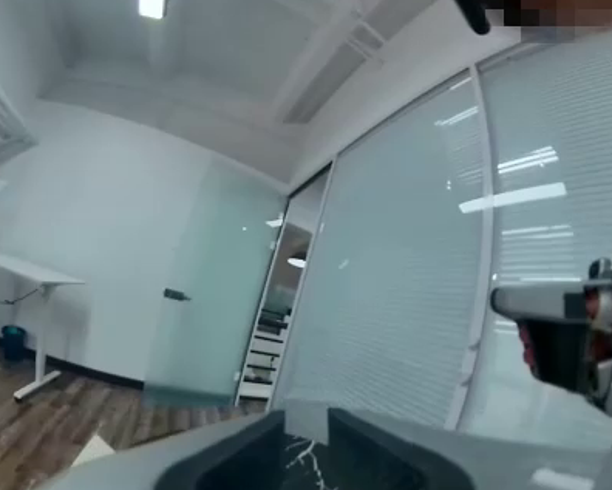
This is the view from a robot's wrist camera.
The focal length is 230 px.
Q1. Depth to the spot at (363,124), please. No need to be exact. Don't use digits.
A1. one hundred fifty-four centimetres

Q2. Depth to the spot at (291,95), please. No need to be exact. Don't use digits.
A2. two hundred thirty-seven centimetres

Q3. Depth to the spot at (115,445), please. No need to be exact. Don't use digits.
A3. seventy-eight centimetres

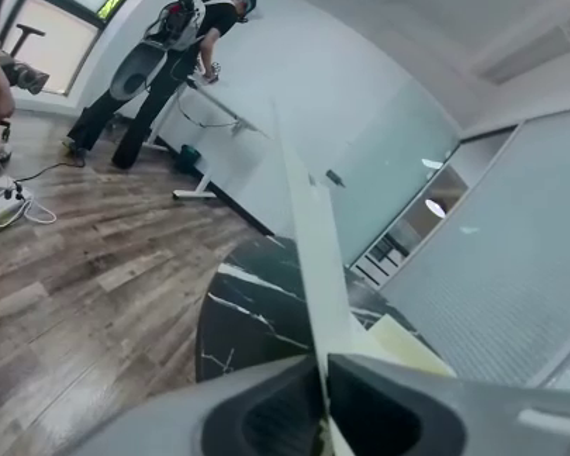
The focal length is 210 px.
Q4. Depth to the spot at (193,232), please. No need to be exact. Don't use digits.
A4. one hundred fifty-two centimetres

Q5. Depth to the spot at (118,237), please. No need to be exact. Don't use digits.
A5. one hundred two centimetres

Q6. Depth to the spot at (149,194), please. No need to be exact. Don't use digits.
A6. one hundred fifty-two centimetres

